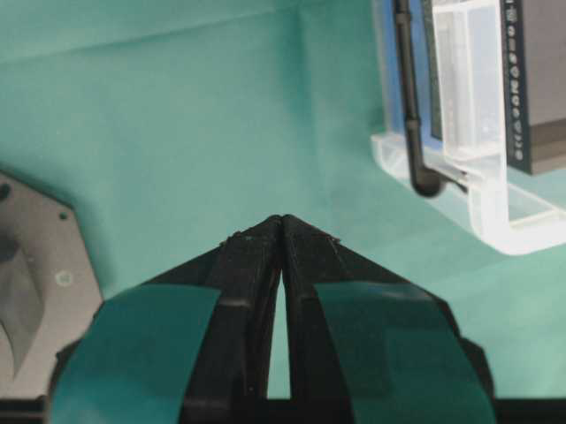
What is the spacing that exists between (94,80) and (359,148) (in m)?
0.20

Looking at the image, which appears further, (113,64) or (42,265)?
(113,64)

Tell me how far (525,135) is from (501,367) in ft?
0.90

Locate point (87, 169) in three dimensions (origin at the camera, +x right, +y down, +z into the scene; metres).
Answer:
(-0.128, -0.027, 0.387)

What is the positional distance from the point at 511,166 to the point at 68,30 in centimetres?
29.4

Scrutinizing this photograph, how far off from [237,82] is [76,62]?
4.20 inches

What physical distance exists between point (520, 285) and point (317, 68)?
0.32 metres

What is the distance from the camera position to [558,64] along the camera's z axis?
31.8 cm

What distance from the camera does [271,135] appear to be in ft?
1.34

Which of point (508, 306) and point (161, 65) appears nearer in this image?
point (508, 306)

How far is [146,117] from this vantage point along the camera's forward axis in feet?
1.27

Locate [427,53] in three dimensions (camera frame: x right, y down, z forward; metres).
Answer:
(0.089, -0.090, 0.326)

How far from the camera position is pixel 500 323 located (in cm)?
9.2

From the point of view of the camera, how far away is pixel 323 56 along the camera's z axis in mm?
401

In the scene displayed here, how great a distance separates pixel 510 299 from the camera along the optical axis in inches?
3.78

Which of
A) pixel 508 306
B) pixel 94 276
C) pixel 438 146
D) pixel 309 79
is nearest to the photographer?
pixel 508 306

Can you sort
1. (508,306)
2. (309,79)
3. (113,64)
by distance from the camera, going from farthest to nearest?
(309,79) → (113,64) → (508,306)

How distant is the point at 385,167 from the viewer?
1.414 ft

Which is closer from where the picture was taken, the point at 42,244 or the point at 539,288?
the point at 539,288

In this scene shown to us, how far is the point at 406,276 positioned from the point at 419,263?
0.01 m

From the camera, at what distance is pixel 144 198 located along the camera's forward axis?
0.40m

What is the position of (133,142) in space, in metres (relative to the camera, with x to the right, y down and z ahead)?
(-0.097, -0.045, 0.389)

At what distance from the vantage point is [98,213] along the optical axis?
0.40m
